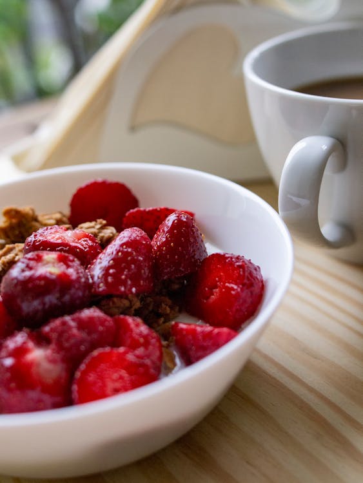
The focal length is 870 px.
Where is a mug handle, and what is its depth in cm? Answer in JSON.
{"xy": [309, 189], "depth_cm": 41.1}
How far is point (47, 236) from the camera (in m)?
0.413
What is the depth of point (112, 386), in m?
0.339
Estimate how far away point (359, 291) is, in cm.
46.3
